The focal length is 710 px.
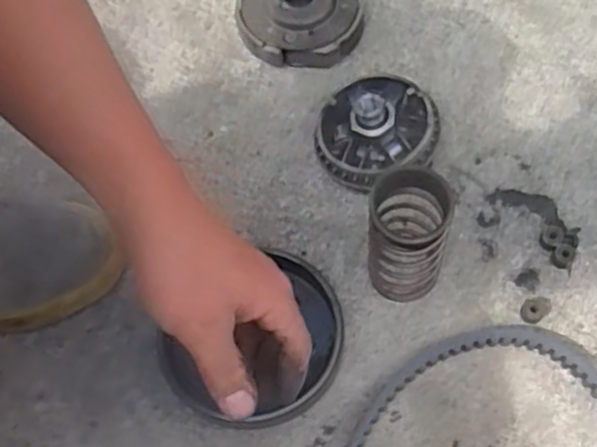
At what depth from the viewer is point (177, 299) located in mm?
384

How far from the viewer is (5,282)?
0.53 m

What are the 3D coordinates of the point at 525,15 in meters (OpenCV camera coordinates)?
(0.212, -0.194, 0.659)

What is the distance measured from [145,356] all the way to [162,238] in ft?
0.66

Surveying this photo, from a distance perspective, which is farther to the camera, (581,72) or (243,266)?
(581,72)

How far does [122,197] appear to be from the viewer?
0.38m

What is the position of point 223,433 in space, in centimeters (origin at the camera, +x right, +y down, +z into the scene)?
(-5.5, 15.6, 52.4)

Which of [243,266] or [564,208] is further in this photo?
[564,208]

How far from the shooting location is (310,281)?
538mm

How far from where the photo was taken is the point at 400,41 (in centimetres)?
65.9

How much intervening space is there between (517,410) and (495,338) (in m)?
0.06

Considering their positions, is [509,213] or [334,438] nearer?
[334,438]

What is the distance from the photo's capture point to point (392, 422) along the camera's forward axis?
517 mm

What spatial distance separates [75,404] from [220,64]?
31.7 centimetres

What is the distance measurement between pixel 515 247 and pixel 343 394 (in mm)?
185

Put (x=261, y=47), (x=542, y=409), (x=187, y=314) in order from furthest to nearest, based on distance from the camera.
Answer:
(x=261, y=47) > (x=542, y=409) > (x=187, y=314)

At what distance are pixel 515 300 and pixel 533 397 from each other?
3.10 inches

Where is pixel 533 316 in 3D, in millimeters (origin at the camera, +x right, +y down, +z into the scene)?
(182, 72, 532)

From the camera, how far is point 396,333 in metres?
0.55

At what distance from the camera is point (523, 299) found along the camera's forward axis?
54.8 centimetres

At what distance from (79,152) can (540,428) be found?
0.37 metres

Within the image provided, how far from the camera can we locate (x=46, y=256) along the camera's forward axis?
21.58 inches

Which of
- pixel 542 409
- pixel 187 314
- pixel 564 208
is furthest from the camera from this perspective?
pixel 564 208
